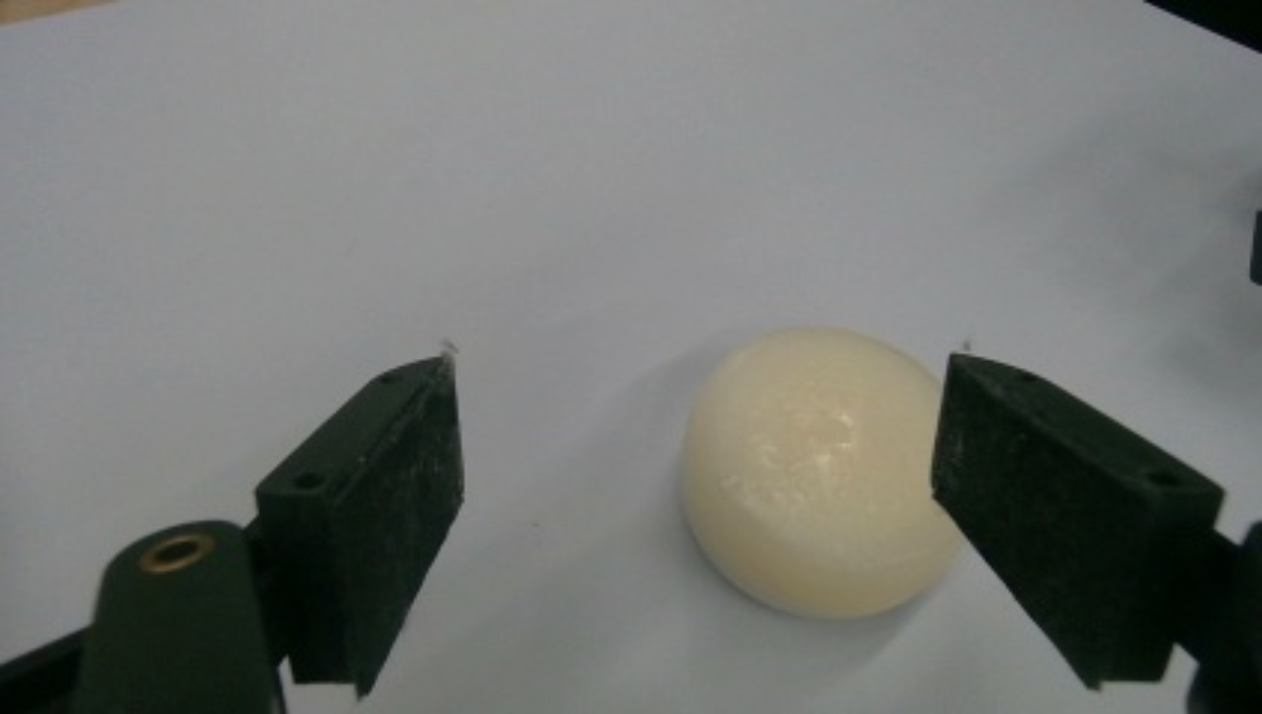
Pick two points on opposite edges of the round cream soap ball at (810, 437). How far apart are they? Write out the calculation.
Real span: about 6.4 cm
Edge pixels: (796, 332), (835, 618)
Span in the image = sqrt((835 - 796)^2 + (618 - 332)^2) = 289 px
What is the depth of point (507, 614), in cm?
14.8
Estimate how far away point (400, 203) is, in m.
0.223
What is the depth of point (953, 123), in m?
0.269
